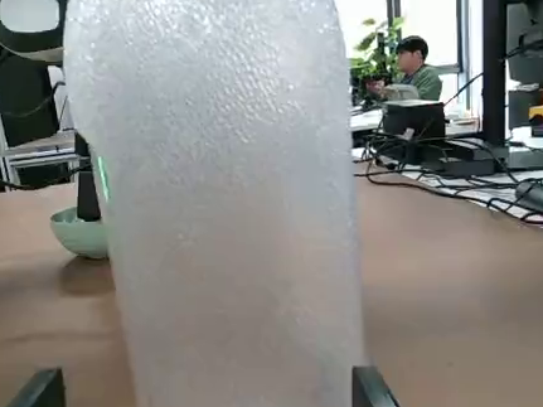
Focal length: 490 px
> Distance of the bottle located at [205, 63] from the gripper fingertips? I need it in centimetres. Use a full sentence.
The Euclidean distance from the gripper fingertips to the bottle located at [205, 63] is 9.5 cm.
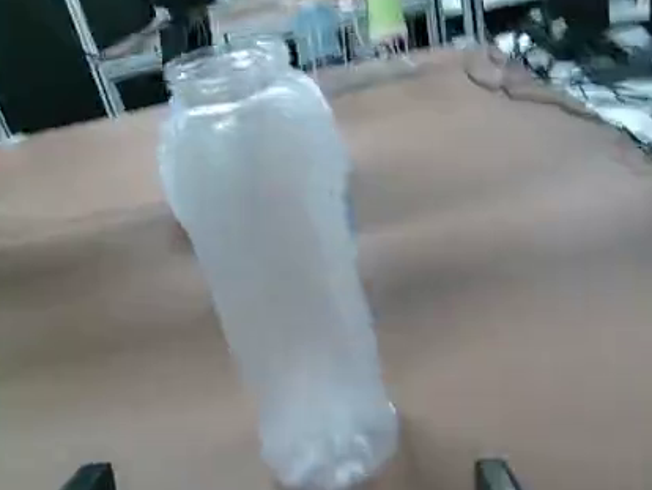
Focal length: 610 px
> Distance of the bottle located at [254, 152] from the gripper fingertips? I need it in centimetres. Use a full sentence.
The Euclidean distance from the gripper fingertips to the bottle located at [254, 152] is 14.3 cm.
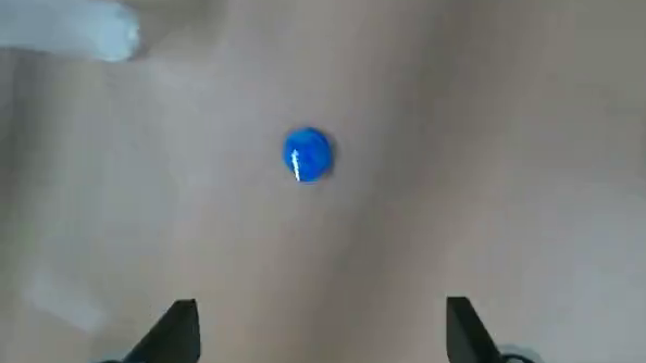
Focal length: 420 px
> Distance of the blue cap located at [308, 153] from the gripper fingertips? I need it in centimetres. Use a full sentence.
The Euclidean distance from the gripper fingertips to the blue cap located at [308, 153] is 36.6 cm.
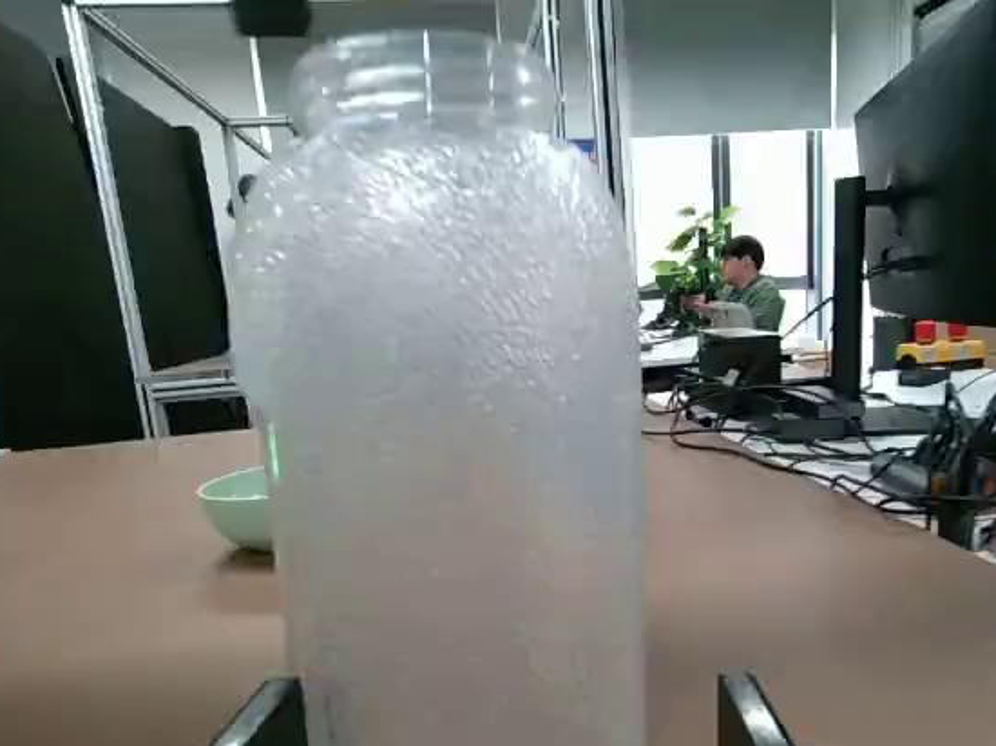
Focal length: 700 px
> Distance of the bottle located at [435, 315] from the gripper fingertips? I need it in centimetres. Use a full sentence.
The Euclidean distance from the gripper fingertips to the bottle located at [435, 315] is 8.3 cm.
